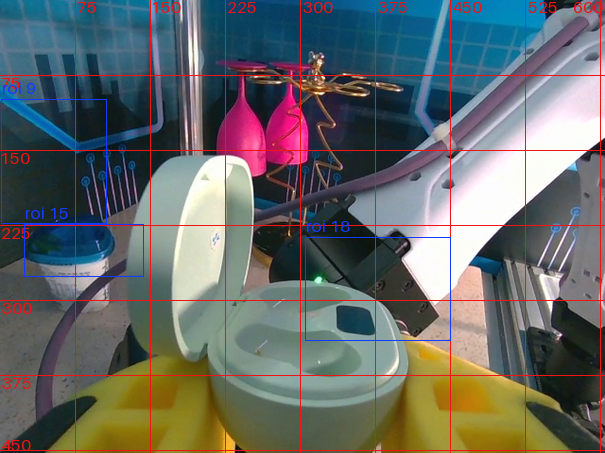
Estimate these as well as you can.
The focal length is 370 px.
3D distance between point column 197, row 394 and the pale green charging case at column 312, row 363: 21 mm
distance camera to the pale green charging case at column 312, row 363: 68 mm
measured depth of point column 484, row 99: 189 mm
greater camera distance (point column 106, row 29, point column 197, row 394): Point column 106, row 29
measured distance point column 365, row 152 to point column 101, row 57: 509 mm
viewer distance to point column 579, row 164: 291 mm
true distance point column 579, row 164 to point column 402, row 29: 458 mm
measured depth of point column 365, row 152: 752 mm
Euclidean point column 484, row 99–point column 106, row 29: 661 mm
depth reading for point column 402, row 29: 639 mm
